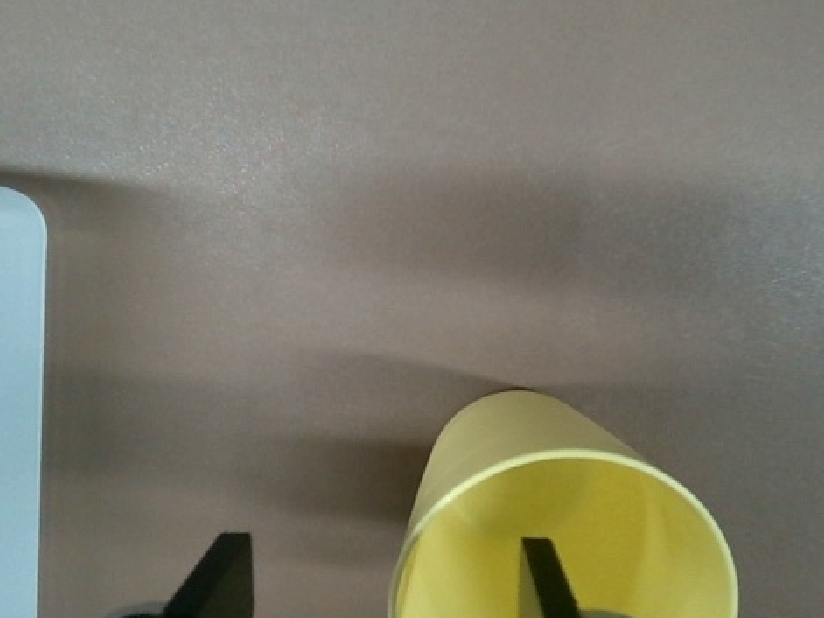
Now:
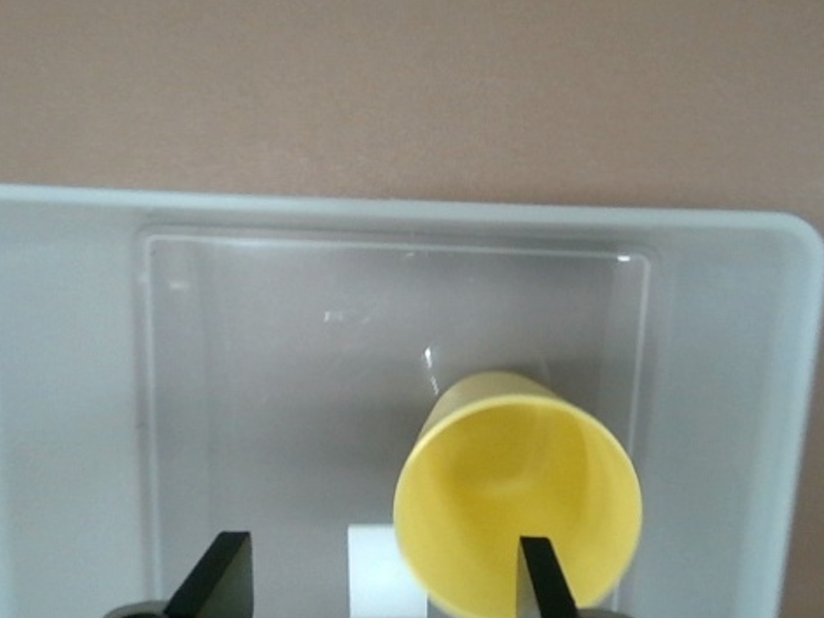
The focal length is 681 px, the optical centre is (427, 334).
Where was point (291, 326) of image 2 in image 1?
out of view
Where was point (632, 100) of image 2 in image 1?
out of view
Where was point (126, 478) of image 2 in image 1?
out of view
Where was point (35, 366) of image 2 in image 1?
out of view
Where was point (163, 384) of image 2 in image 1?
out of view
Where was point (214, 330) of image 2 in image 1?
out of view
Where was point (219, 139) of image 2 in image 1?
out of view
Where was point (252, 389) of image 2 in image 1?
out of view
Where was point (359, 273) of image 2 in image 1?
out of view
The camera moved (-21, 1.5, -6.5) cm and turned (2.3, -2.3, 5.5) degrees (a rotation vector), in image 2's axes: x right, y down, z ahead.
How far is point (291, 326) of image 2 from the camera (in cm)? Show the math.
Same point in image 1: out of view, so can't triangulate
Depth by eye ~ 28.7 cm
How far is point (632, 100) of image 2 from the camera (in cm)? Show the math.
Same point in image 1: out of view, so can't triangulate
Depth by eye ~ 27.1 cm
